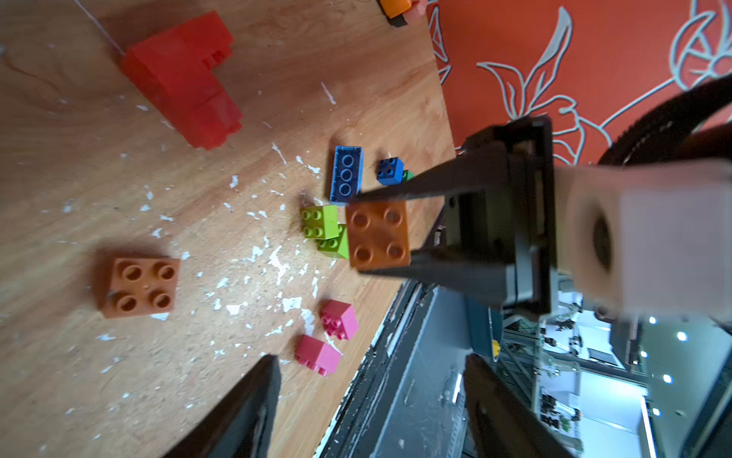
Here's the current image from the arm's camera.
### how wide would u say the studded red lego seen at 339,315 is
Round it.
About 4 centimeters across.

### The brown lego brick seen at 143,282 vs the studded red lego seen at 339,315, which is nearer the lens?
Pretty sure it's the brown lego brick.

